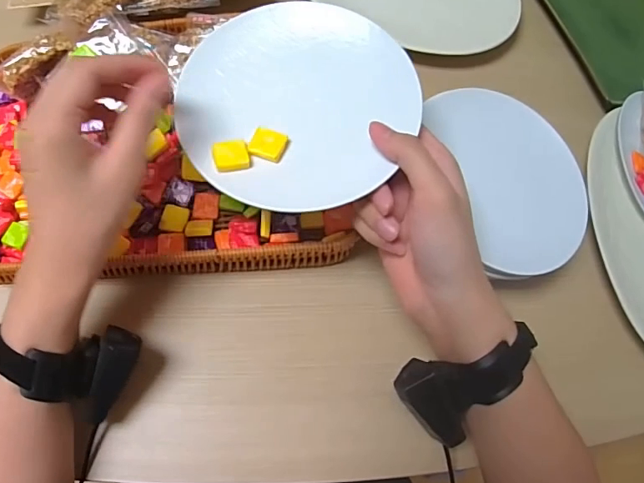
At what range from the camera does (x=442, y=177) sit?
12.32 inches

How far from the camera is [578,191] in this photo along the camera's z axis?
425 millimetres

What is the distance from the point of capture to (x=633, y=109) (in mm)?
511

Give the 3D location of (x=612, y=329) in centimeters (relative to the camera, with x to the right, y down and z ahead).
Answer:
(29.4, 7.5, 44.4)

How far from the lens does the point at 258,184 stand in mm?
336

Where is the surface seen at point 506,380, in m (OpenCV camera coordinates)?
(0.135, 0.092, 0.338)

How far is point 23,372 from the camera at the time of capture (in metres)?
0.275

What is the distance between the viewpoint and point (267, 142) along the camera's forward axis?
1.130ft

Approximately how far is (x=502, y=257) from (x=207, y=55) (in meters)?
0.272

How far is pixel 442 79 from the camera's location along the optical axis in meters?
0.516

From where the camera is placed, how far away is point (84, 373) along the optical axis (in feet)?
1.017

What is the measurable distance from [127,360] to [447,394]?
0.742ft

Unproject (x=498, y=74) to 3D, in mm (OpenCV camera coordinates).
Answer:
(210, -184, 537)

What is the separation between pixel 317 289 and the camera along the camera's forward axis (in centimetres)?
41.6

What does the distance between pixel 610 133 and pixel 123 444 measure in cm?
58.6
